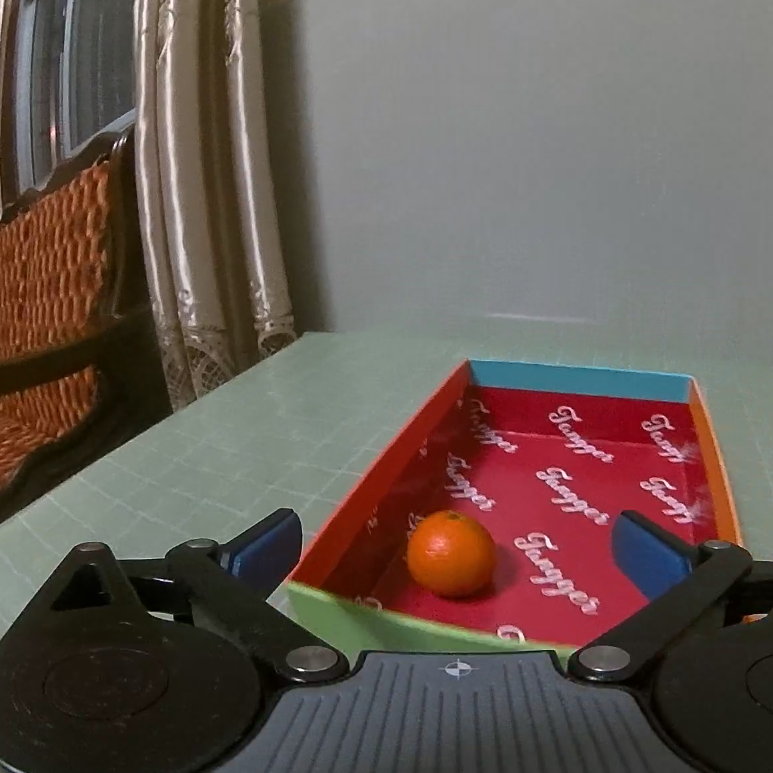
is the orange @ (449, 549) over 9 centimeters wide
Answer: no
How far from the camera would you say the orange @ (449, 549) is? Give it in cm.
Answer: Looks like 21.8 centimeters.
